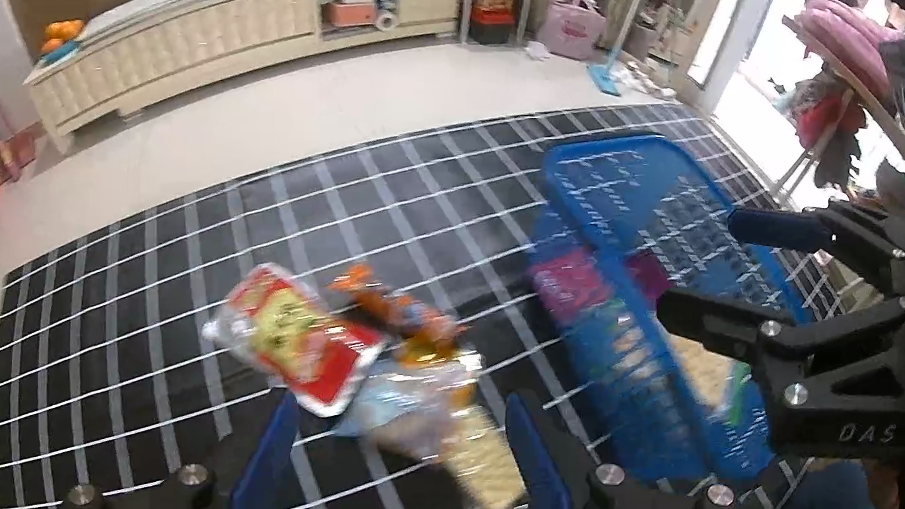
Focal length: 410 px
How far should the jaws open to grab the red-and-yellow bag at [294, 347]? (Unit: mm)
around 79 mm
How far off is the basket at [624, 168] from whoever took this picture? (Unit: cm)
around 30.8 cm
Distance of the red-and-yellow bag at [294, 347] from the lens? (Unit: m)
around 0.302 m
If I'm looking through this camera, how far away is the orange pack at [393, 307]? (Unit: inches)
around 12.3 in
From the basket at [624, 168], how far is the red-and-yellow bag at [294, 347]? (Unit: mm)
around 318 mm
